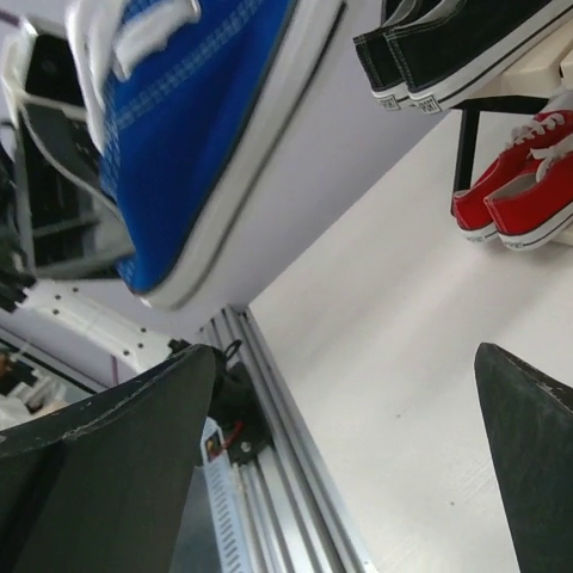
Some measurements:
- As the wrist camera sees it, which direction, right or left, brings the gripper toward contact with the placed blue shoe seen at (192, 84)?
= left
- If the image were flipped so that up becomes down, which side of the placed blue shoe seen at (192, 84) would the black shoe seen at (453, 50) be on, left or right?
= right
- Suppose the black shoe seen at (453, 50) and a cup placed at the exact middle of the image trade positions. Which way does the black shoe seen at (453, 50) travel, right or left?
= left
